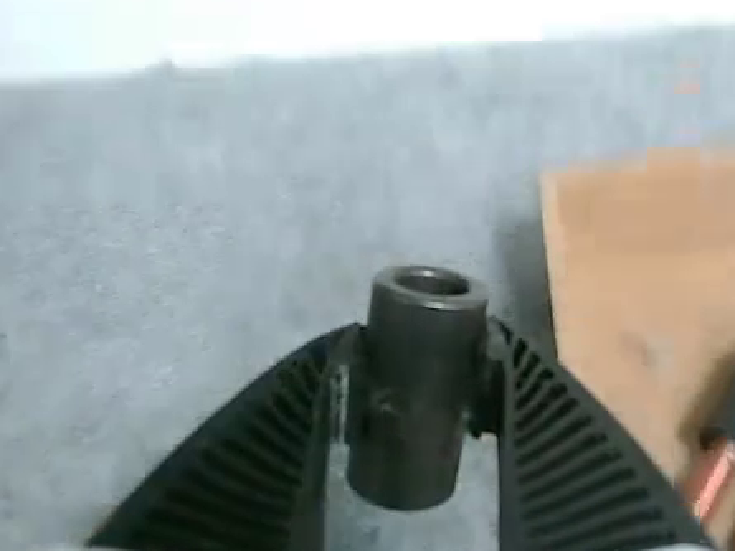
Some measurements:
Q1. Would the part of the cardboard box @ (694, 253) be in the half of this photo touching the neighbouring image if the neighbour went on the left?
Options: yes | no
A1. no

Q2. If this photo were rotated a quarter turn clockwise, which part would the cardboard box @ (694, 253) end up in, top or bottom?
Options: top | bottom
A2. bottom

